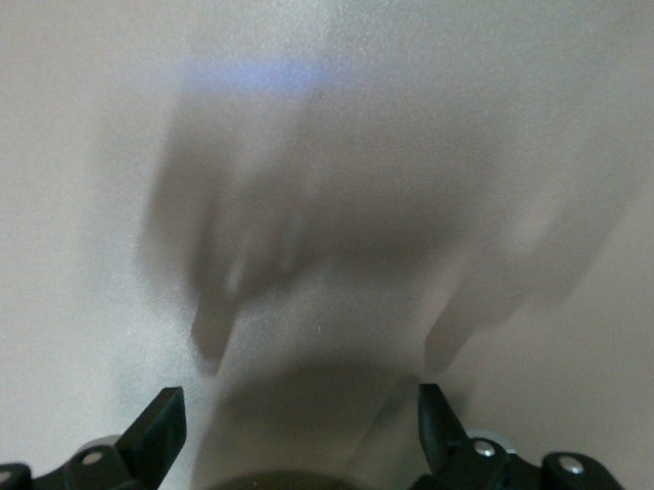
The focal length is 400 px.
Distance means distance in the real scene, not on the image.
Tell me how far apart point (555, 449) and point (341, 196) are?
0.534 ft

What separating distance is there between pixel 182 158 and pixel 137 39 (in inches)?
1.40

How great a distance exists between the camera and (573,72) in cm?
11.8

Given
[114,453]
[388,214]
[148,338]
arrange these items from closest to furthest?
[114,453] < [388,214] < [148,338]

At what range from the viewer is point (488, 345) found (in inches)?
6.30

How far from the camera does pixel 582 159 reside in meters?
0.129

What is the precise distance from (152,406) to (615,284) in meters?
0.173

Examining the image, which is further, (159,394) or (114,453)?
(159,394)

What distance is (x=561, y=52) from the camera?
0.380ft

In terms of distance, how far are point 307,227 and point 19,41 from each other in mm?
100

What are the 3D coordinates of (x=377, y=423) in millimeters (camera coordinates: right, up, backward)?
(22, -80, -177)

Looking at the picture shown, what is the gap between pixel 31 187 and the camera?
130 millimetres

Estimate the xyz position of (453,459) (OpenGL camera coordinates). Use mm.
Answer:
(32, -55, -100)

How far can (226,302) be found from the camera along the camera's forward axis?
150mm

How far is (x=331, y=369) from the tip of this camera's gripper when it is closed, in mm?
15

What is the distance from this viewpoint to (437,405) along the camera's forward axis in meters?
0.129

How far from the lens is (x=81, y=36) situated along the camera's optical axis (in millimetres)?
113

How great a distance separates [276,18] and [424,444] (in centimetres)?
14.6

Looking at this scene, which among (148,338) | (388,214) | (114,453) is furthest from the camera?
(148,338)

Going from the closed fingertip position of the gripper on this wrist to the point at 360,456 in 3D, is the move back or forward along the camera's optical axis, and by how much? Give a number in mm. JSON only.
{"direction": "forward", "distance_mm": 23}

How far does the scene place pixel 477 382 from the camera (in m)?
0.168

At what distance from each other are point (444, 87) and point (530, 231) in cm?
6.0

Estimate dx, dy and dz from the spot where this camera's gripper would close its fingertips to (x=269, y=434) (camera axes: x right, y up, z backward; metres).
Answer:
(-0.017, -0.026, -0.016)

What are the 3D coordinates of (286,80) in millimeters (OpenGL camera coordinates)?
(-13, 50, -118)

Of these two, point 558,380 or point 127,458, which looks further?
point 558,380

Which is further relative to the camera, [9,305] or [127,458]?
[9,305]

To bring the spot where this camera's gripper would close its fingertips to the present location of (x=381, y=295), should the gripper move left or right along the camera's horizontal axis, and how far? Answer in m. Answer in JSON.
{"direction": "right", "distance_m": 0.030}
